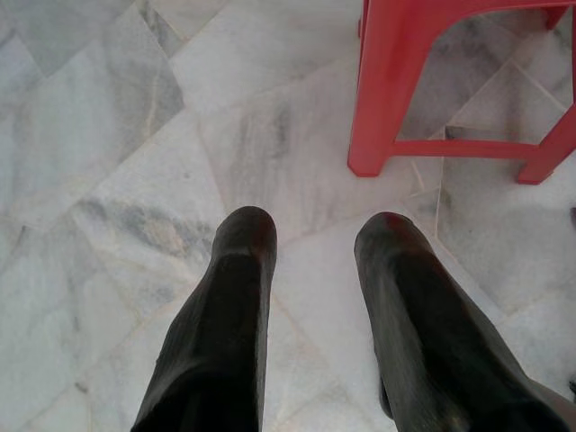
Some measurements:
depth at the floor at (118, 135)	32 inches.
depth to pixel (127, 85)	33 inches.
depth at pixel (299, 200)	28 inches.
